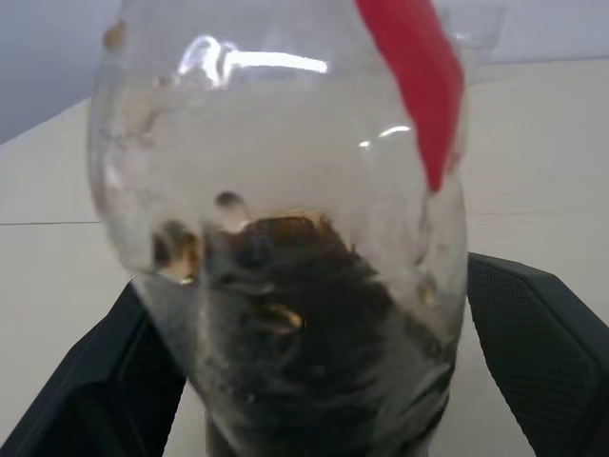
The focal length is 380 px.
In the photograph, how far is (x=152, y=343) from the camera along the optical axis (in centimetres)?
6.8

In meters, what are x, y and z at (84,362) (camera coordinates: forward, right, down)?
(0.060, -0.035, 0.021)

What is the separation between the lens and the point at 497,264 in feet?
0.265

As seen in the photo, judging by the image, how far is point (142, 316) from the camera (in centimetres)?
6.8

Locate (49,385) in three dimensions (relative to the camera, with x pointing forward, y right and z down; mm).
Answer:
(58, -40, 24)

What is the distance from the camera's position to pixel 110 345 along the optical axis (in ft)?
0.205

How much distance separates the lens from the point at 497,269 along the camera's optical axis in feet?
0.261

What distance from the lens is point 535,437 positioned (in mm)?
67

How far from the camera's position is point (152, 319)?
0.069m

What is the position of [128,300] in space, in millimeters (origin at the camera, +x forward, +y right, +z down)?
(71, -33, 13)

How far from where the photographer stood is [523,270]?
0.248 ft

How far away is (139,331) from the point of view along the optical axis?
6.5 cm
